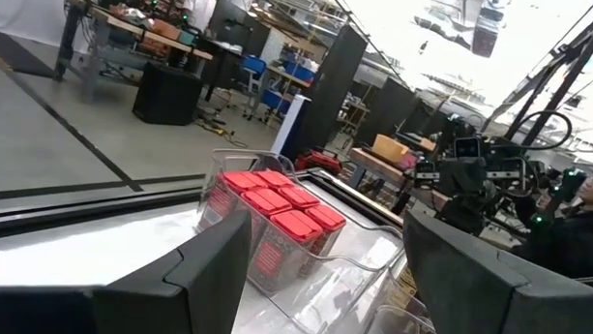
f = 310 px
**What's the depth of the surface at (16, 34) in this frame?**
3.76 m.

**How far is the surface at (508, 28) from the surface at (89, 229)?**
4.88 m.

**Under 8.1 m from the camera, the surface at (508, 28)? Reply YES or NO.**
YES.

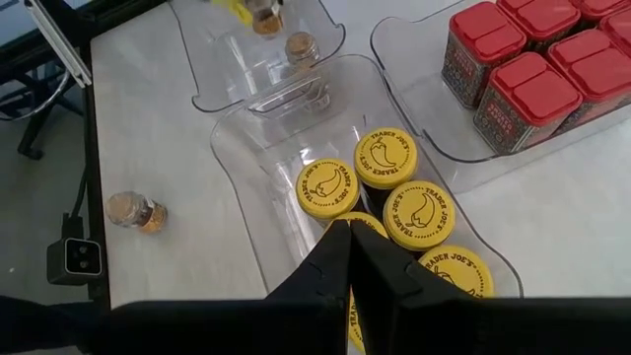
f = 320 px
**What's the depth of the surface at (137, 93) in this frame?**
0.50 m.

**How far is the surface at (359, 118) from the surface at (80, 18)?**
0.53 m.

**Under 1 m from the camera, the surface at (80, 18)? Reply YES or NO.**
YES.

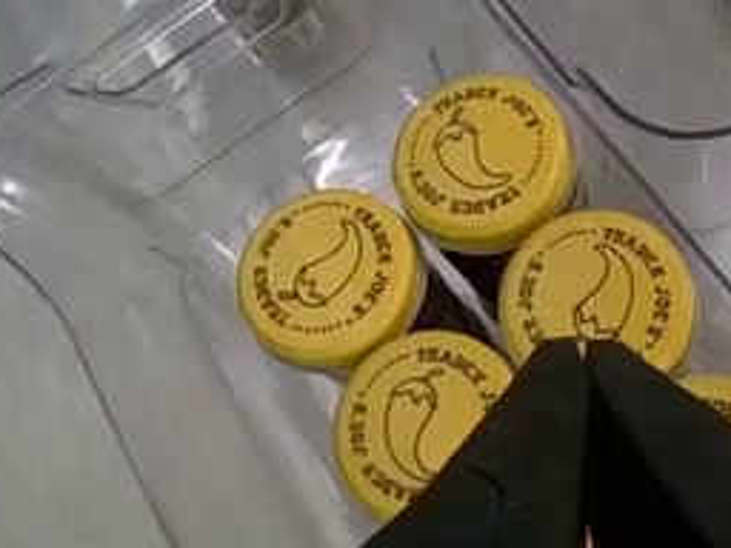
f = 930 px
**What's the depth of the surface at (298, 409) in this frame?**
0.36 m.

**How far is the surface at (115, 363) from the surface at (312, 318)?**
0.17 m.

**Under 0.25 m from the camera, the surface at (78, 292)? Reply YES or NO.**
NO.

